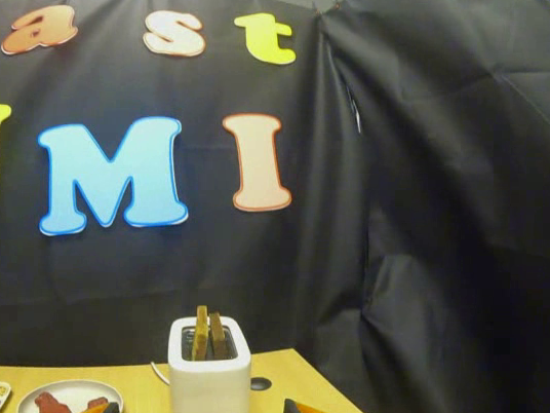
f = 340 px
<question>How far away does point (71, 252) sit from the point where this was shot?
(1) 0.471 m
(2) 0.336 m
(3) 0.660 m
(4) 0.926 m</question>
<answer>3</answer>
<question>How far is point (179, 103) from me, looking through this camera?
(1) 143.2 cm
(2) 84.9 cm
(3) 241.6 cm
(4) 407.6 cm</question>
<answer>2</answer>
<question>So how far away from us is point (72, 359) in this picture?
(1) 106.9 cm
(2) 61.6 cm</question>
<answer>2</answer>
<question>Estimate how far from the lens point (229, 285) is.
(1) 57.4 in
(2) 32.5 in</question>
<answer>2</answer>
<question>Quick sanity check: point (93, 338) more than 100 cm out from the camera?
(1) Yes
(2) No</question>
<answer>2</answer>
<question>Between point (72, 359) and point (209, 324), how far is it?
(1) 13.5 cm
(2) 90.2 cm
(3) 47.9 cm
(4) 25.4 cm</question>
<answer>3</answer>
